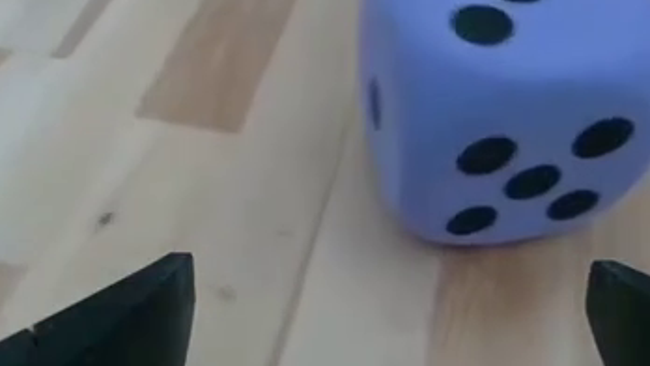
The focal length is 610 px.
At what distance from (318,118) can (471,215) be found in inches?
3.40

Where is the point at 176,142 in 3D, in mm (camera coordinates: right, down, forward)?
(-59, -16, 244)

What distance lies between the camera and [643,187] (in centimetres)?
22.3

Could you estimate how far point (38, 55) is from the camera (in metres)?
0.28

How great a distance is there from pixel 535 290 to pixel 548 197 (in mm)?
36

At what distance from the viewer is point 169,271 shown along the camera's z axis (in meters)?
0.10

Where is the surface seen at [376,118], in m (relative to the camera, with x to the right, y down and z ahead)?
(0.016, -0.021, 0.194)

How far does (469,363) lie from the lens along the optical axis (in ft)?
0.61

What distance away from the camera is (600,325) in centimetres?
10.2

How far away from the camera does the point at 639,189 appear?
8.76 inches

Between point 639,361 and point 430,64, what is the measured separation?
9.1 cm

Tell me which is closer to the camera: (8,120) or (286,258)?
(286,258)

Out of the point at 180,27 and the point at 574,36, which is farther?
the point at 180,27

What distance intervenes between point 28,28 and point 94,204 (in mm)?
115

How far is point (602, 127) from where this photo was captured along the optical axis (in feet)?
0.53

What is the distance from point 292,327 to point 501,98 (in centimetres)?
9.7

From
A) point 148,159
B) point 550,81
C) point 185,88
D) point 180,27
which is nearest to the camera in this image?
point 550,81

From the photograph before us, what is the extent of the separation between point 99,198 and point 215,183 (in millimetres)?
43

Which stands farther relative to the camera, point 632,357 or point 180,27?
point 180,27

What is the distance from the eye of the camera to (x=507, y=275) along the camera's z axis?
0.20 meters

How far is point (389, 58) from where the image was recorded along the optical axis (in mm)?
168

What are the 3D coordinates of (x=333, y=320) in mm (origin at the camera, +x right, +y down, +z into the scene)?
(3, 44, 197)

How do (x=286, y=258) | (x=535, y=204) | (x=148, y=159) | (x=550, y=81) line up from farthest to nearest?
(x=148, y=159) → (x=286, y=258) → (x=535, y=204) → (x=550, y=81)
